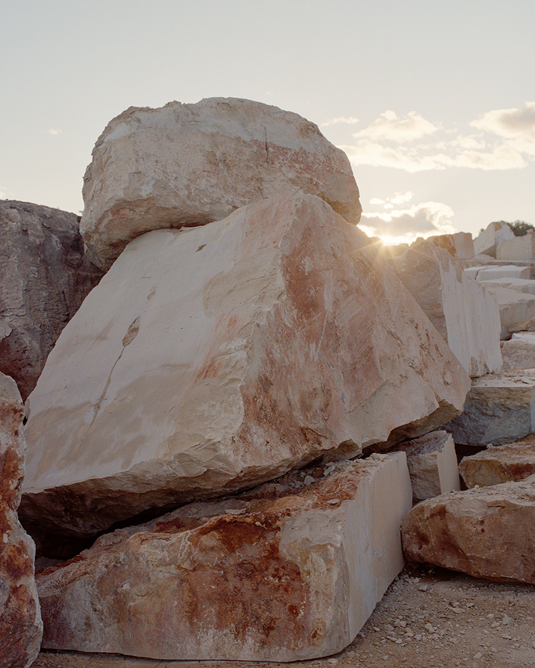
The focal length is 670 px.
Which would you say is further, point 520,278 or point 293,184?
point 520,278

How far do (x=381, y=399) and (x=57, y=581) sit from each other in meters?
1.31

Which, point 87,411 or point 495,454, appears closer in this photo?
point 87,411

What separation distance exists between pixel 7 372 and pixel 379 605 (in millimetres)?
2047

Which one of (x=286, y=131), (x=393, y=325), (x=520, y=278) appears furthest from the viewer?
(x=520, y=278)

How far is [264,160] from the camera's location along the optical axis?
3188mm

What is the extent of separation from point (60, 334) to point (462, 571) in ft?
6.98

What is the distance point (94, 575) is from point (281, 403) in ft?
2.46

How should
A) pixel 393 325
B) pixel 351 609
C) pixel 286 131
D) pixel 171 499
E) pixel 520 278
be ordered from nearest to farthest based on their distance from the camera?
1. pixel 351 609
2. pixel 171 499
3. pixel 393 325
4. pixel 286 131
5. pixel 520 278

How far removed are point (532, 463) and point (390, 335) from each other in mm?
794

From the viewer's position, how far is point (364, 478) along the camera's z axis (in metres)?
2.10

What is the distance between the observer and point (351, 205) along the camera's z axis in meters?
3.47

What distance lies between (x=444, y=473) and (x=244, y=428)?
1205 mm

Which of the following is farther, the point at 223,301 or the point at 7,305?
the point at 7,305

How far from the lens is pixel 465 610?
2044mm

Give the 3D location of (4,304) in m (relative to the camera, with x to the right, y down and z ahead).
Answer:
(-1.27, -0.14, 3.25)

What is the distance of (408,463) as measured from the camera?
274 centimetres

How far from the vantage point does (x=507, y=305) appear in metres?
7.76

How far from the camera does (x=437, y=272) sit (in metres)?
3.43

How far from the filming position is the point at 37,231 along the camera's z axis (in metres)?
3.42

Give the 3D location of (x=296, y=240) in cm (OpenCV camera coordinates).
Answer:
(10, -33, 241)

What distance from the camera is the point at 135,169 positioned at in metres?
2.97

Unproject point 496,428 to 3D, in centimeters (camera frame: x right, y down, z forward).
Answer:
(118, 49, 348)
